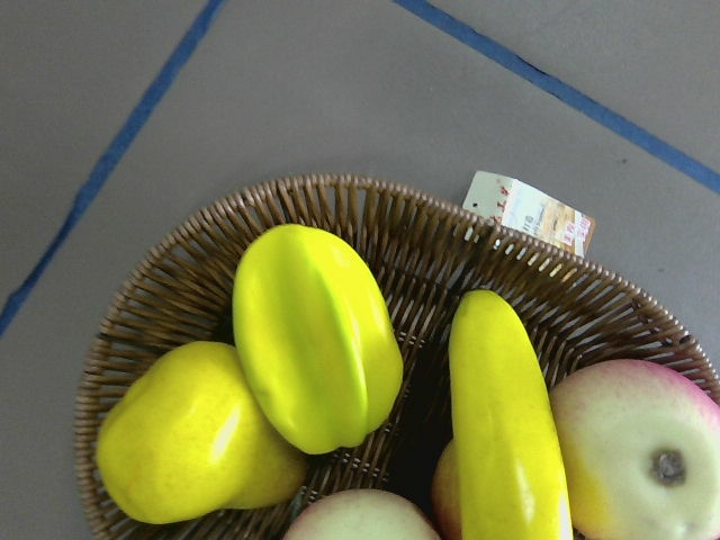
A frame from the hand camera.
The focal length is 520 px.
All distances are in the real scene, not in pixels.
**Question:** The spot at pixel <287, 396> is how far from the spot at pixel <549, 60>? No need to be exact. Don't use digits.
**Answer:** Two hundred thirty-three millimetres.

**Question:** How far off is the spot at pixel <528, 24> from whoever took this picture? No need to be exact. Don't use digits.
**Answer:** Two hundred ninety-five millimetres.

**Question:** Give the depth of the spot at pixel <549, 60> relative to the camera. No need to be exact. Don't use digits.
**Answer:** Two hundred ninety-four millimetres.

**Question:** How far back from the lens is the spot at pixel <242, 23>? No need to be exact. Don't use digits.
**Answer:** Two hundred ninety-two millimetres.

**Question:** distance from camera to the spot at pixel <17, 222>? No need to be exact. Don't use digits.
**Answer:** Two hundred eighty-four millimetres.

